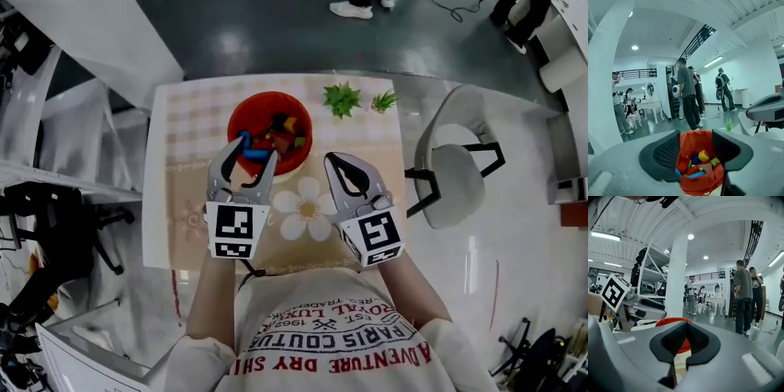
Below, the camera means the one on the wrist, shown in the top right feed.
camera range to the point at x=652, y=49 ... 16.8 feet
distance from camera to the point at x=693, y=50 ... 11.1 feet
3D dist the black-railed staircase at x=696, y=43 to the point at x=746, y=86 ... 10.3 feet
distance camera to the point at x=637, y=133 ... 5.5 feet
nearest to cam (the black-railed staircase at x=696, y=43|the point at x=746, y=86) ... the point at x=746, y=86
